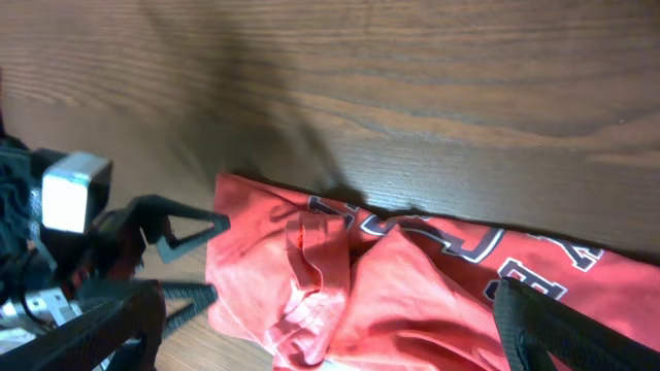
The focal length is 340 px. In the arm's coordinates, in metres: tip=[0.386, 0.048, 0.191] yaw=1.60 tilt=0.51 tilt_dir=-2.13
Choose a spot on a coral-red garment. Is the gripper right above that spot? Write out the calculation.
Coral-red garment: at (352, 289)
Where the gripper would land: (431, 192)
Error right in the picture ≈ -0.055 m
Error up in the picture ≈ -0.083 m
Picture right, in the arm's axes = (cos(yaw), sin(yaw)) = (cos(1.60), sin(1.60)) = (-0.029, 1.000)
Picture up, in the arm's axes = (-sin(yaw), cos(yaw)) = (-1.000, -0.029)
Move = error right * picture right + error up * picture up = -0.055 * (-0.029, 1.000) + (-0.083) * (-1.000, -0.029) = (0.085, -0.053) m
New position = tip + move = (0.386, 0.048) + (0.085, -0.053) = (0.471, -0.005) m
Distance to move = sqrt(0.085^2 + (-0.053)^2) = 0.100 m
Lined up (within 0.02 m)? 0.100 >= 0.02, so no
